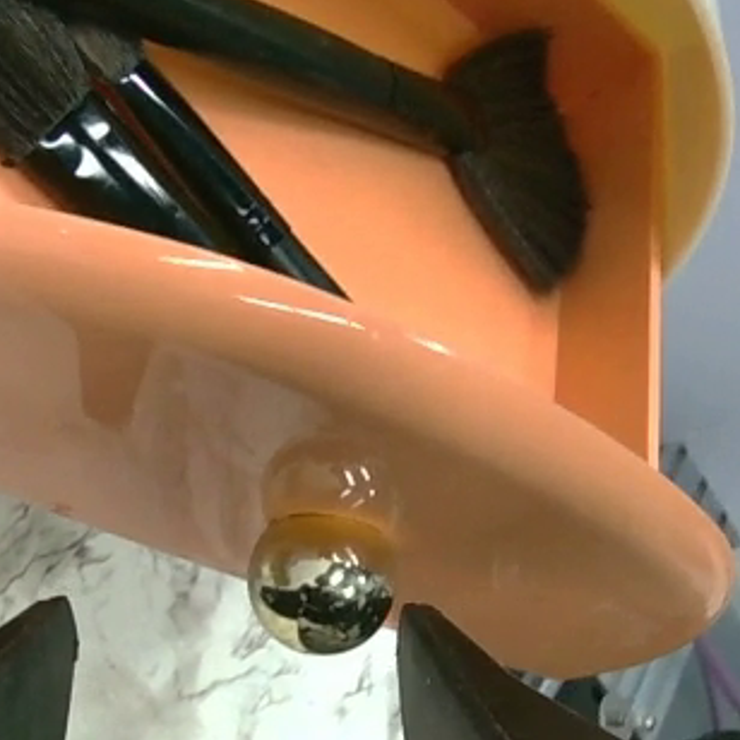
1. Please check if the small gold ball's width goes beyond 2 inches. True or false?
false
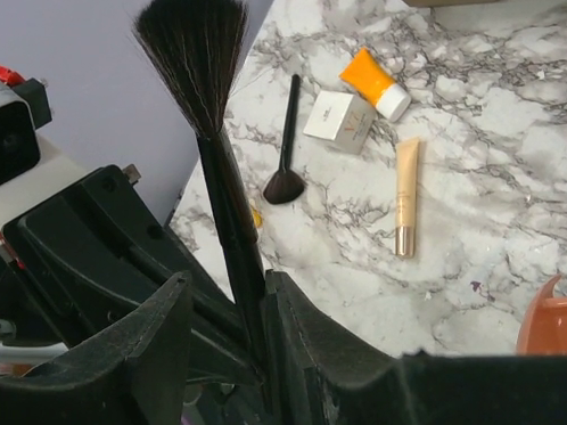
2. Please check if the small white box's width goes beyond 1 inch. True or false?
true
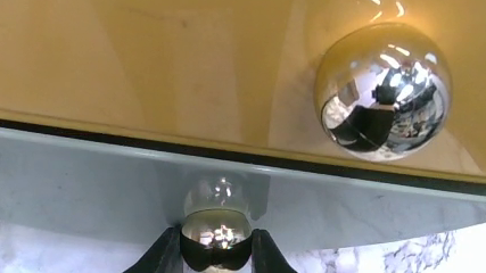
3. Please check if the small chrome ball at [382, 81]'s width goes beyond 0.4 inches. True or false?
true
